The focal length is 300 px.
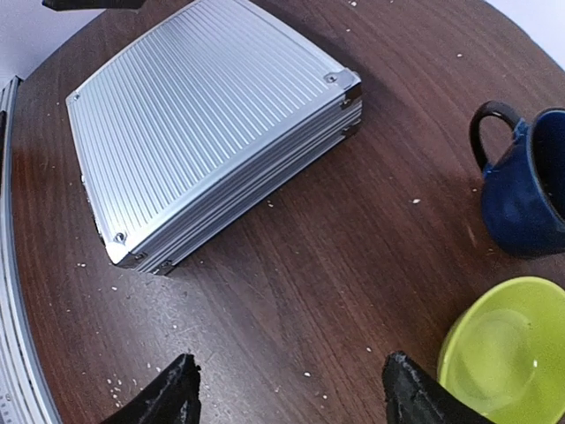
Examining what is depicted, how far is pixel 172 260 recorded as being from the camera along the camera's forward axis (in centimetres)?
21.7

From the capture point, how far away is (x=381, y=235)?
8.36 inches

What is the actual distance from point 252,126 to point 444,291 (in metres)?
0.176

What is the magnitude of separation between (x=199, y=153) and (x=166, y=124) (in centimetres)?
4.0

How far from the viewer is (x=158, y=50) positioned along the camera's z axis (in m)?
0.227

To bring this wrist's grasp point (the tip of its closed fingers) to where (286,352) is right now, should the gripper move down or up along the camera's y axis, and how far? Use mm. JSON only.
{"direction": "down", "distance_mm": 48}

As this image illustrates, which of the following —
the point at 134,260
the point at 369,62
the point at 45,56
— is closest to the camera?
the point at 134,260

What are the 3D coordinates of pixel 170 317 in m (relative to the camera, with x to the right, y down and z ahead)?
(-0.093, 0.087, 0.219)

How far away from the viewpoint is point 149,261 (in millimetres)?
195

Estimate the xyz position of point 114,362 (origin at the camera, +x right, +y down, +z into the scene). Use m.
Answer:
(-0.154, 0.137, 0.214)

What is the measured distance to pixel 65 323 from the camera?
0.761 feet

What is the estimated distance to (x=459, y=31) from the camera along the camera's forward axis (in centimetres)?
26.1

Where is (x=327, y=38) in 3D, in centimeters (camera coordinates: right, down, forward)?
(4.3, -18.1, 28.0)

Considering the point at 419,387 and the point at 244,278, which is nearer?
the point at 419,387

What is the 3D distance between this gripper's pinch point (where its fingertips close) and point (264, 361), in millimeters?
121

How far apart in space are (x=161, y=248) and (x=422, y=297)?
187 mm

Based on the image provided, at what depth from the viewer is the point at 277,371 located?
0.195 meters

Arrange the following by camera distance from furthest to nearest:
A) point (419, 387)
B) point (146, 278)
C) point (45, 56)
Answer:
point (45, 56) → point (146, 278) → point (419, 387)

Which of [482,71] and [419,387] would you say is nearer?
[419,387]

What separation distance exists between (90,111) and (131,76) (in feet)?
0.161

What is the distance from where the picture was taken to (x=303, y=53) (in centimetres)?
19.6

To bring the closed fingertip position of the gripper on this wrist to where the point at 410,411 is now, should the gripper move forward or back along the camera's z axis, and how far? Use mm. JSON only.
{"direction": "back", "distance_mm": 26}

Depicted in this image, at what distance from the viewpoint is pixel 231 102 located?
19.2 cm

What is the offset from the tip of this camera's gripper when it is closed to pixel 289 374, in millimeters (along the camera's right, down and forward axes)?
(0, 64, 101)

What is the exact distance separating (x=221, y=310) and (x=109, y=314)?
4.50 inches

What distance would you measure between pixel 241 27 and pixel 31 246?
339mm

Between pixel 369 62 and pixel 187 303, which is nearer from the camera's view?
pixel 187 303
